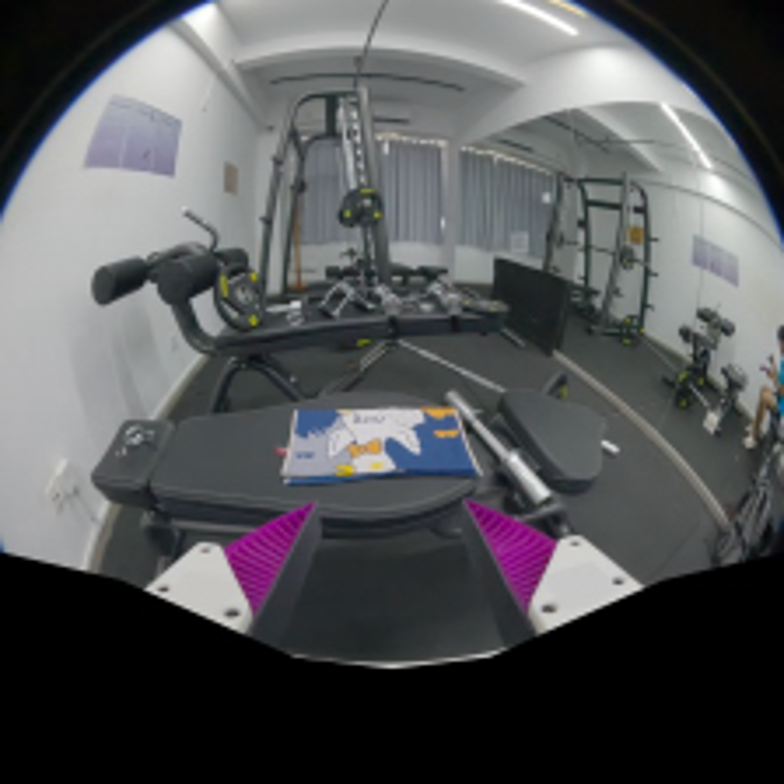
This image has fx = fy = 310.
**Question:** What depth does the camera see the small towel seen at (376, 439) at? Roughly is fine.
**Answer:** 608 millimetres

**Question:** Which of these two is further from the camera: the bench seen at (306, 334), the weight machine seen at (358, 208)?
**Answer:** the weight machine

